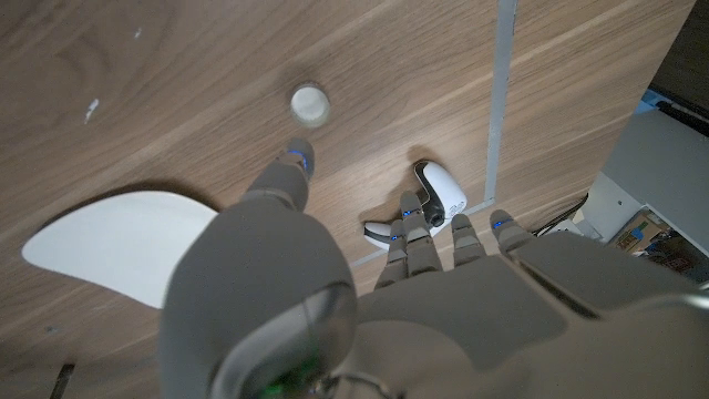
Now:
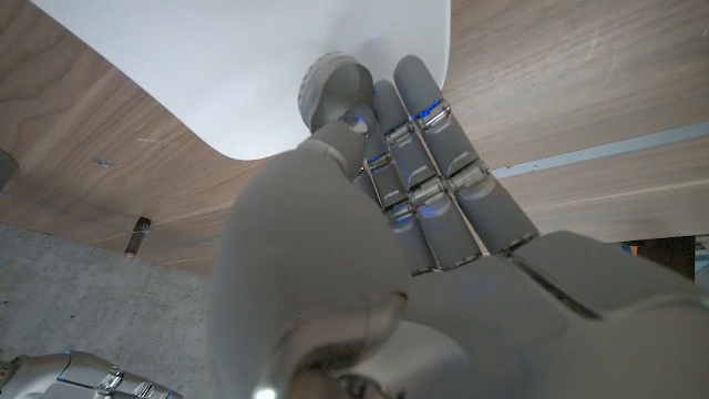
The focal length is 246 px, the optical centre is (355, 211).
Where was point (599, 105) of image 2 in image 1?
[344, 249]
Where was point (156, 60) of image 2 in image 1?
[126, 277]
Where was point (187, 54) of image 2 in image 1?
[143, 273]
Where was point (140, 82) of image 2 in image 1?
[112, 287]
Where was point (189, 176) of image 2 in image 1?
[126, 321]
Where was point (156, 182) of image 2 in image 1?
[95, 331]
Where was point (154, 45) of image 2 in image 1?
[126, 273]
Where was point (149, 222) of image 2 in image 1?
[72, 367]
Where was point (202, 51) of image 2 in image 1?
[151, 270]
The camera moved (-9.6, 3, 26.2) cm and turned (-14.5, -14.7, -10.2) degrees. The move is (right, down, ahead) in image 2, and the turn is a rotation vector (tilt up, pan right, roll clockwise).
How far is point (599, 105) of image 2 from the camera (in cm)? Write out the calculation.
In image 1: (344, 249)
Lens distortion: small, but non-square pixels can throw off triangulation
Estimated depth ≈ 19.4 cm
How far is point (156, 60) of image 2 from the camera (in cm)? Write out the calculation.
In image 1: (126, 277)
Lens distortion: small, but non-square pixels can throw off triangulation
Estimated depth ≈ 16.5 cm
